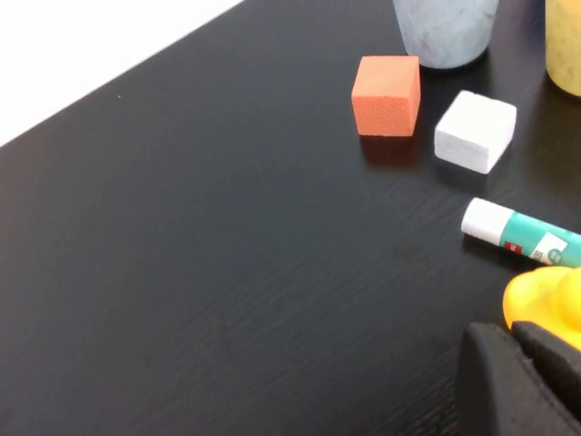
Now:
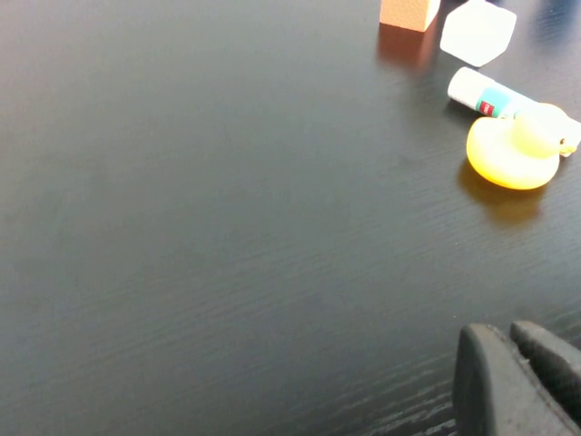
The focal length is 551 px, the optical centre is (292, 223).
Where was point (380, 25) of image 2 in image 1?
[361, 137]
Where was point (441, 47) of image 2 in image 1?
[436, 155]
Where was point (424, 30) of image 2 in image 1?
[410, 134]
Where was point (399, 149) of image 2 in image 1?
[429, 325]
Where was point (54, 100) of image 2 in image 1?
[42, 349]
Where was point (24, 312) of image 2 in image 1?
out of view
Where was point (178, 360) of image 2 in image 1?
out of view
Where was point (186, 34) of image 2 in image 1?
[158, 211]
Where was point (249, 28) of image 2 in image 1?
[221, 183]
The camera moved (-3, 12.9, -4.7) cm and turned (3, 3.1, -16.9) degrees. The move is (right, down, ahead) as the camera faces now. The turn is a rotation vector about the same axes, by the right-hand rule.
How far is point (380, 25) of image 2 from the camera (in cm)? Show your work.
In image 1: (361, 137)
Lens distortion: small
Corrected for the turn = (361, 137) rotated by (-3, -3.1, 16.9) degrees = (349, 185)
Shift in y = 185 − 25 = 160 px
Pixels from centre = 185 − 223 = -38 px
Depth = (focal length × move down − pixels from centre × move ahead) ÷ shift = (551 × 12.9 − (-38) × (-4.7)) ÷ 160 = (7107.9 − 178.6) ÷ 160 = 6929.3 ÷ 160 = 43.3 cm
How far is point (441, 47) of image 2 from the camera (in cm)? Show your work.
In image 1: (436, 155)
Lens distortion: small
Corrected for the turn = (436, 155) rotated by (-3, -3.1, 16.9) degrees = (414, 224)
Shift in y = 224 − 47 = 177 px
Pixels from centre = 224 − 223 = 1 px
Depth = (focal length × move down − pixels from centre × move ahead) ÷ shift = (551 × 12.9 − 1 × (-4.7)) ÷ 177 = (7107.9 − (-4.7)) ÷ 177 = 7112.6 ÷ 177 = 40.2 cm
